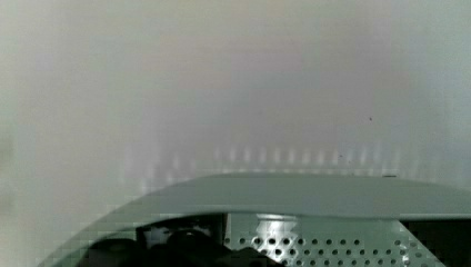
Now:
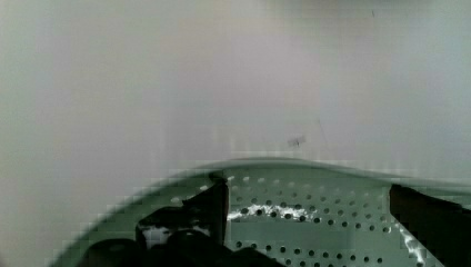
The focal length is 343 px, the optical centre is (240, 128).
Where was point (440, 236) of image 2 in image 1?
on the gripper
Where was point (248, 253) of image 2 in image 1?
on the gripper
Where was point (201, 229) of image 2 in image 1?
on the gripper
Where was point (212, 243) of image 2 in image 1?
on the gripper
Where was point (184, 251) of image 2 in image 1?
on the gripper
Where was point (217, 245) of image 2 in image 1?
on the gripper
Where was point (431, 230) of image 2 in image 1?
on the gripper
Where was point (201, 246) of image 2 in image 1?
on the gripper
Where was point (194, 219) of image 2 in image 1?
on the gripper
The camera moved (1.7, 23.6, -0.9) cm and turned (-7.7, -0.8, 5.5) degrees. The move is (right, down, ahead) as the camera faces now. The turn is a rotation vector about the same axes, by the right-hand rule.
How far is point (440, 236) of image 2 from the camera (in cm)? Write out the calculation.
Same point in image 1: it moves with the camera, so can't triangulate
Depth ≈ 13.8 cm
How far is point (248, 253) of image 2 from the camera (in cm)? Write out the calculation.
Same point in image 1: it moves with the camera, so can't triangulate
Depth ≈ 8.5 cm
